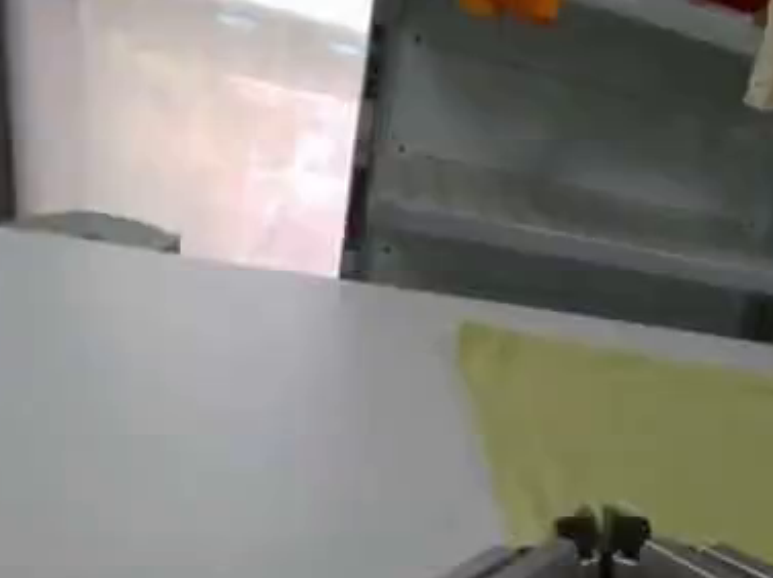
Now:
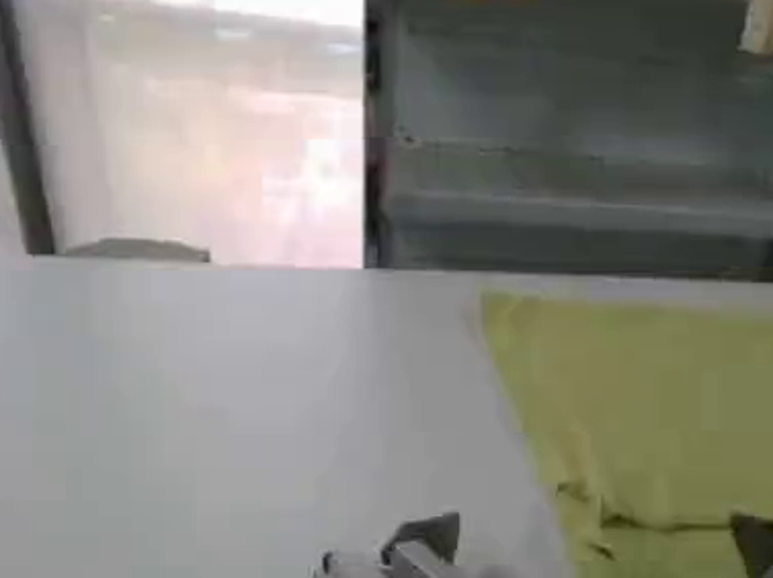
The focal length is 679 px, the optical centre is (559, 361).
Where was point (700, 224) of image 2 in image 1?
[685, 270]
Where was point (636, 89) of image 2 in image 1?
[636, 128]
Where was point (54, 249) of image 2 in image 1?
[14, 212]
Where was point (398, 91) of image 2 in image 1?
[397, 100]
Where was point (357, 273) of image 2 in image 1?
[339, 284]
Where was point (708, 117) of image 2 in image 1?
[703, 165]
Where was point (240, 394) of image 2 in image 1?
[187, 404]
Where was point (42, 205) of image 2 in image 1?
[8, 167]
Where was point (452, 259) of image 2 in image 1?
[431, 274]
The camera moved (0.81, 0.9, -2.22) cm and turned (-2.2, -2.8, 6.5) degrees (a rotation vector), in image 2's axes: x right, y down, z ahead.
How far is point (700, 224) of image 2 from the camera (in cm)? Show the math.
In image 1: (685, 270)
Lens distortion: small
Corrected for the turn = (685, 270) rotated by (2.2, 2.8, -6.5) degrees = (708, 226)
Shift in x = 708 − 700 = 8 px, too small to triangulate
Estimated depth ≈ 112.2 cm
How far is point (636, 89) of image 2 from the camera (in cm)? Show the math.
In image 1: (636, 128)
Lens distortion: small
Corrected for the turn = (636, 128) rotated by (2.2, 2.8, -6.5) degrees = (642, 88)
Shift in x = 642 − 636 = 6 px, too small to triangulate
Estimated depth ≈ 136.9 cm
